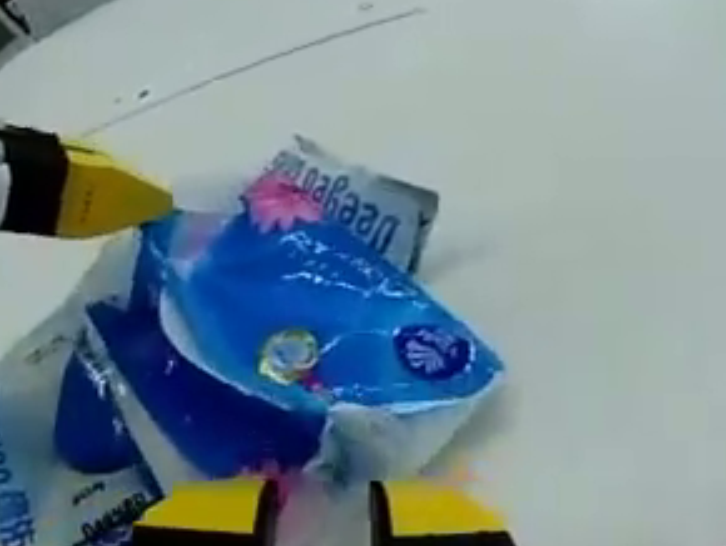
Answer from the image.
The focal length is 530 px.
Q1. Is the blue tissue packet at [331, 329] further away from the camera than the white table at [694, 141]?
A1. nope

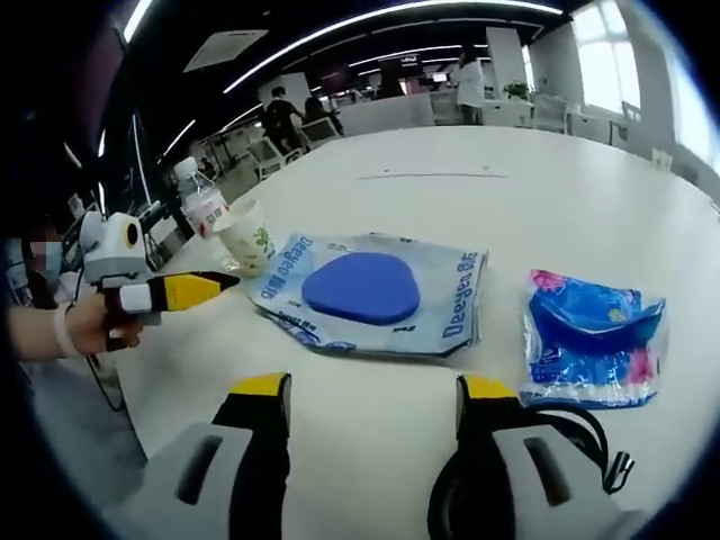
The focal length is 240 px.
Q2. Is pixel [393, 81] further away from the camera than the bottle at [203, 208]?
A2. yep

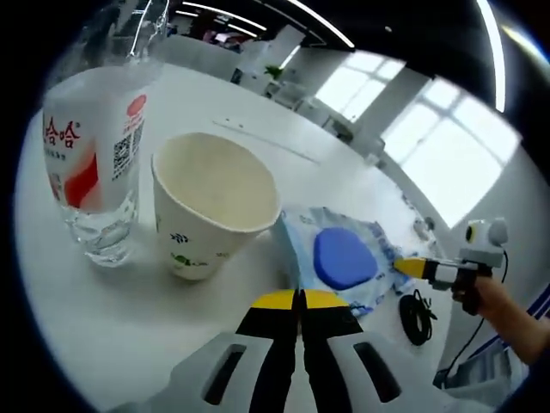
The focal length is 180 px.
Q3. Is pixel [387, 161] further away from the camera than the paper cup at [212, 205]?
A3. yep

